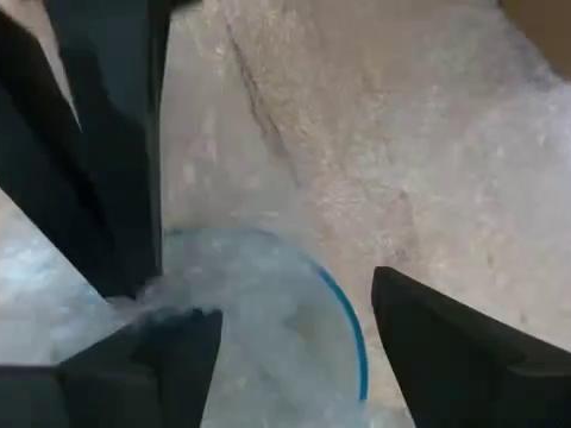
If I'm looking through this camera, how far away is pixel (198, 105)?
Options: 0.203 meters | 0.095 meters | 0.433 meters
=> 0.203 meters
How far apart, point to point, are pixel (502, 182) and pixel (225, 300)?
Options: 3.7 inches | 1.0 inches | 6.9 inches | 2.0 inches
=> 6.9 inches
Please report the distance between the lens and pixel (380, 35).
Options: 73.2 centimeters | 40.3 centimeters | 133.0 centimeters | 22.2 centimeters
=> 22.2 centimeters
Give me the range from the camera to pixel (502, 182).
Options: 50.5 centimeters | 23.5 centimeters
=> 23.5 centimeters
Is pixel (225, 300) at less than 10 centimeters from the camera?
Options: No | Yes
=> No
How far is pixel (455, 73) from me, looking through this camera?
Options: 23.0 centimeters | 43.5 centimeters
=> 23.0 centimeters
